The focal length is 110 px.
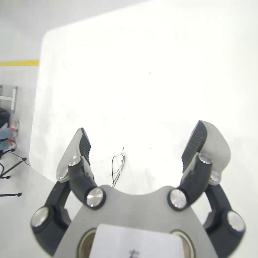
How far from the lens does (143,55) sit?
0.264m

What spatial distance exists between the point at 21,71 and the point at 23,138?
1.181 meters

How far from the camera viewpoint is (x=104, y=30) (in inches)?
12.78

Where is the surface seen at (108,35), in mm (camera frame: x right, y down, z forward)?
(-63, -288, 318)

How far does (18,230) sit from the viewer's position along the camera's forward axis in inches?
84.55

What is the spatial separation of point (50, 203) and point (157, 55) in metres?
0.306

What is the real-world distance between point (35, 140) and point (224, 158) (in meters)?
0.634

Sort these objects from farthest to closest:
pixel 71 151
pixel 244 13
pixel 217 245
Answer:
pixel 244 13, pixel 71 151, pixel 217 245

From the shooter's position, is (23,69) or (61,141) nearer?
(61,141)

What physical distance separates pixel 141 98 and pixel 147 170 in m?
0.179

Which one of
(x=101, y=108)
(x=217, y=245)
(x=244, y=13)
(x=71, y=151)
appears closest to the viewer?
(x=217, y=245)

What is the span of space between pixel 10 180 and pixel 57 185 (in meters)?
3.250

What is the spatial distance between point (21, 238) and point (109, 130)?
3.070 metres

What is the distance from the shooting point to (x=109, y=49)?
1.043 ft

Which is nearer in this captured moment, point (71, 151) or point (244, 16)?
point (71, 151)

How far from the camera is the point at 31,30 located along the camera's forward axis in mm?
1851

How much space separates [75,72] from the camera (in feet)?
1.280

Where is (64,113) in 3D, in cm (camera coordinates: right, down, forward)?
(-23.4, -5.7, 41.6)

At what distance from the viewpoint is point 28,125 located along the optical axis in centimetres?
197.3

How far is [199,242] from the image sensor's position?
1.81 inches

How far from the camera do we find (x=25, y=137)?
2.028 meters

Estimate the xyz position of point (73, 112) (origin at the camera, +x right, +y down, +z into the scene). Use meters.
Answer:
(-0.190, -0.061, 0.393)

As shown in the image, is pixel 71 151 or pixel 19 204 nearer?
pixel 71 151
